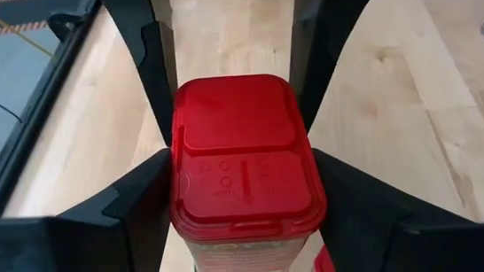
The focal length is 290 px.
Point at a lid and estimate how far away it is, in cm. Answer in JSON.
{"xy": [248, 193], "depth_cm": 8.2}
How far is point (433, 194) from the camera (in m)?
0.255
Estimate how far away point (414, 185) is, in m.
0.263
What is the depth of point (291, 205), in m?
0.079
